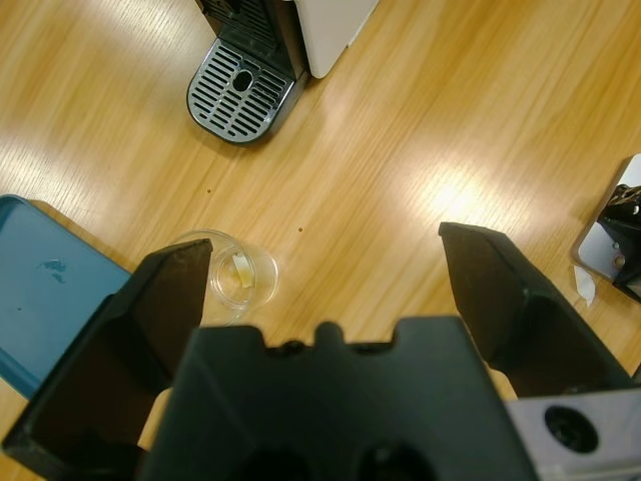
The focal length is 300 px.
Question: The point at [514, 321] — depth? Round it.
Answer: The image puts the point at [514, 321] at a depth of 0.08 m.

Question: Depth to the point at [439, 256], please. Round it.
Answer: In this image, the depth of the point at [439, 256] is roughly 0.27 m.

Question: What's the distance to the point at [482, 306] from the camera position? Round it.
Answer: The camera is separated from the point at [482, 306] by 0.09 m.

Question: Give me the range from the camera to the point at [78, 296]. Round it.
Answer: The point at [78, 296] is at a depth of 0.30 m.

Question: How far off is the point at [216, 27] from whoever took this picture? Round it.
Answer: In this image, the depth of the point at [216, 27] is roughly 0.25 m.

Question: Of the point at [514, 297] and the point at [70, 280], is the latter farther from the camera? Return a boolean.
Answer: true

